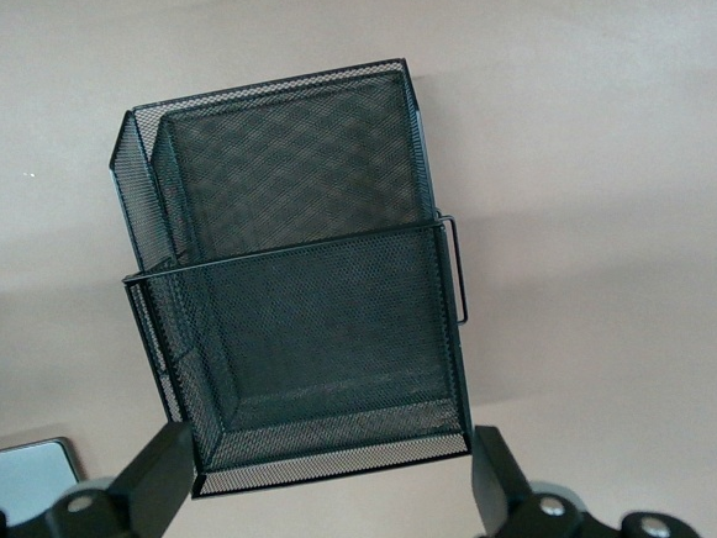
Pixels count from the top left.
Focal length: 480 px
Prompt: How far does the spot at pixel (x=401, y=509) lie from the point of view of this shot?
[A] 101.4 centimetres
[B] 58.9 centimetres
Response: B

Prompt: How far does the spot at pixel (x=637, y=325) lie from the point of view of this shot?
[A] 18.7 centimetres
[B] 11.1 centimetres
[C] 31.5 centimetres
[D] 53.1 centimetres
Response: D

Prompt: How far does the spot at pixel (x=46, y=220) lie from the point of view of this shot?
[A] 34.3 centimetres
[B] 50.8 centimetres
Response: B

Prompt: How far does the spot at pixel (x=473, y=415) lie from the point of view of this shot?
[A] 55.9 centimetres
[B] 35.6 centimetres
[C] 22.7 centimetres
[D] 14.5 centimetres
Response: A

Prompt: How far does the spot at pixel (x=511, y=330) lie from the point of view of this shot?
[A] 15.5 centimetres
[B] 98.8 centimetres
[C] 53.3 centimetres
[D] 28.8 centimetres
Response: C

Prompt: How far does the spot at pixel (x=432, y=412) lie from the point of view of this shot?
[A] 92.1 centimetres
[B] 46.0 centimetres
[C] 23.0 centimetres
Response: B

